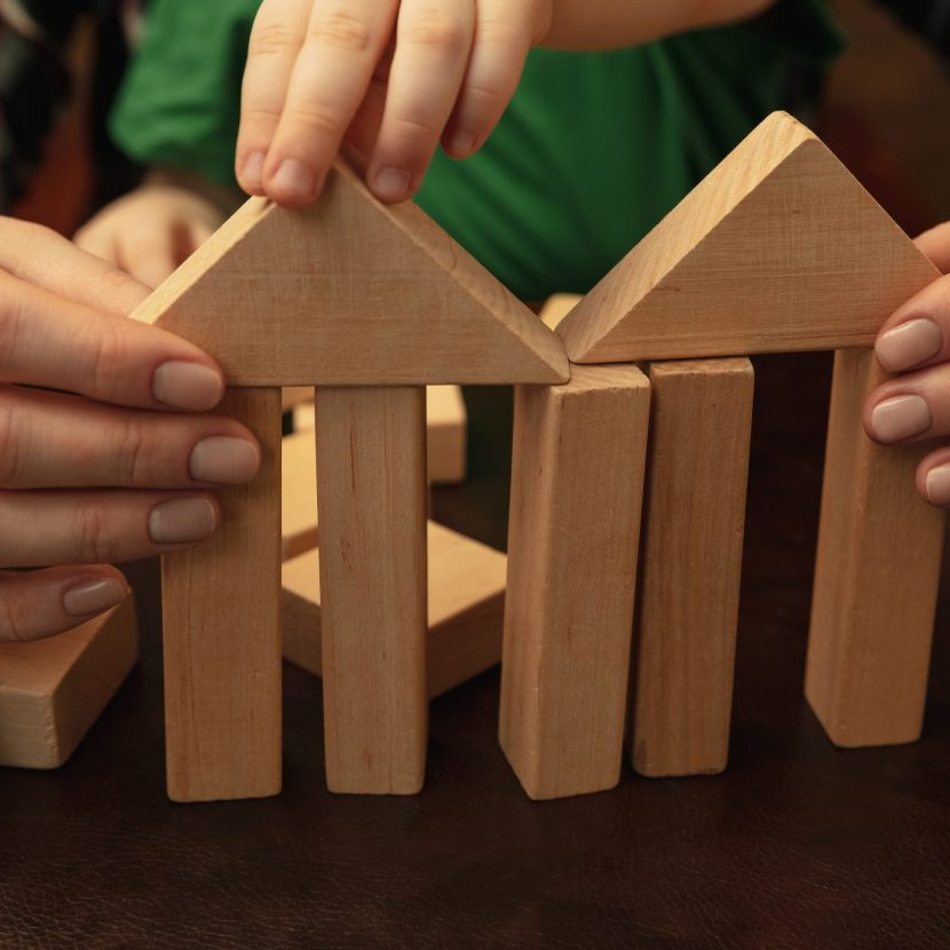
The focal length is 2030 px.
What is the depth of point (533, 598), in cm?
44.5
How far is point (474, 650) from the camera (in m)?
0.491
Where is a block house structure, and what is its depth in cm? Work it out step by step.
Position in the image: (571, 482)
Edges: (163, 563), (928, 446)
Size in pixels = √((928 − 163)² + (563 − 446)²) = 774 px
Real size ≈ 16.8 cm
Depth = focal length × real size ÷ size in pixels = 2030 × 16.8 ÷ 774 = 44.1 cm
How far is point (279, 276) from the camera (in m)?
0.413
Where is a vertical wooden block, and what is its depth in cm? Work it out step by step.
Position in the image: (575, 577)
Edges: (553, 797), (592, 366)
Size in pixels = √((592 − 553)² + (797 − 366)²) = 433 px
Real size ≈ 9.5 cm
Depth = focal length × real size ÷ size in pixels = 2030 × 9.5 ÷ 433 = 44.5 cm
